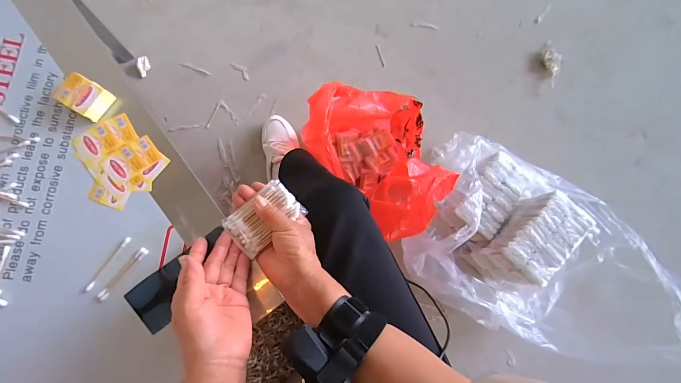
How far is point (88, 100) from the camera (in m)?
0.382
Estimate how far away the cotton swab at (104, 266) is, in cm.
37.7
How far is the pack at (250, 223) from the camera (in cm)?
39.0
